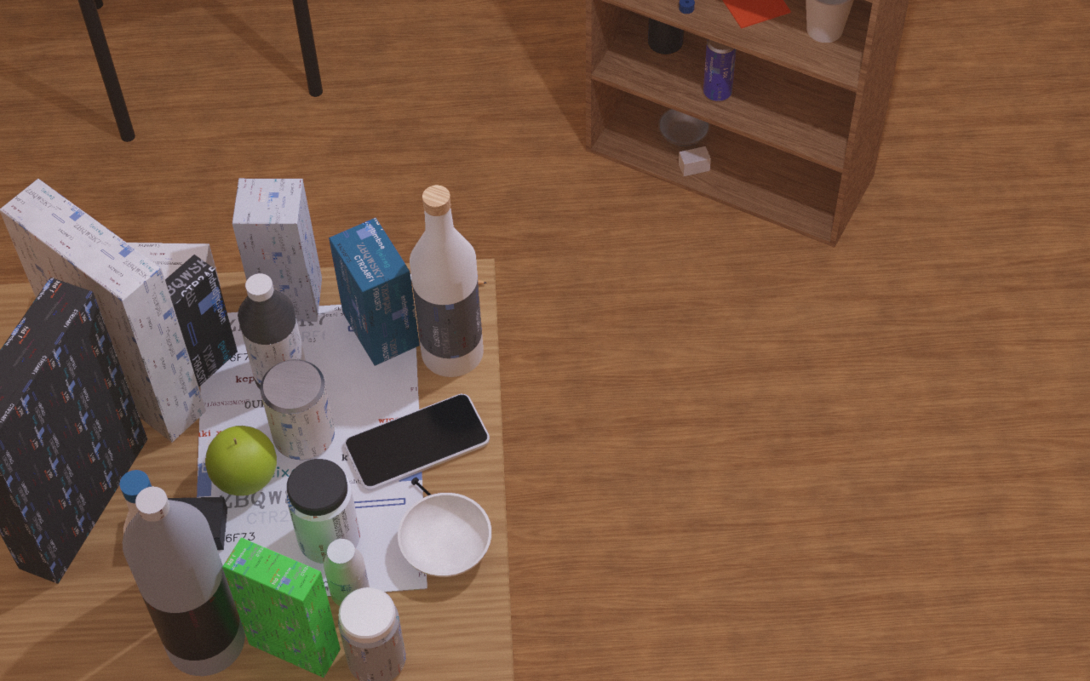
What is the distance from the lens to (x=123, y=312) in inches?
78.14

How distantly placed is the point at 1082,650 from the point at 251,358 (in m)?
1.53

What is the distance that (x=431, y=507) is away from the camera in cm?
212.3

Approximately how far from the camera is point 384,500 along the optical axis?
7.045 feet

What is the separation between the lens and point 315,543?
205.6 centimetres

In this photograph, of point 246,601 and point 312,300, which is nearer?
point 246,601

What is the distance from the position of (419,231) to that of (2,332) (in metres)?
1.30

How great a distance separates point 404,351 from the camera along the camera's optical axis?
2.26 metres

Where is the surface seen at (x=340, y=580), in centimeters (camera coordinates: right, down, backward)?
(-22.3, 26.1, -201.6)

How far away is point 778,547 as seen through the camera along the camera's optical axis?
10.188ft

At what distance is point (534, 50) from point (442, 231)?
5.836 feet

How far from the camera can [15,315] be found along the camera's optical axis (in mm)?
2309

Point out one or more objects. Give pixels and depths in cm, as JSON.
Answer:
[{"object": "jar", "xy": [371, 635], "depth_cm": 192.3}, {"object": "bowl", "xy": [444, 535], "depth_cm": 211.5}]

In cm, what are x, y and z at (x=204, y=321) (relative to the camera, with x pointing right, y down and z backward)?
(-39.9, -2.2, -217.1)

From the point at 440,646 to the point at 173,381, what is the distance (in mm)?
434

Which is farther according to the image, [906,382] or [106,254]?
[906,382]

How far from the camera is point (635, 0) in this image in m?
3.23

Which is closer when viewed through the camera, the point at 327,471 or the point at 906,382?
the point at 327,471
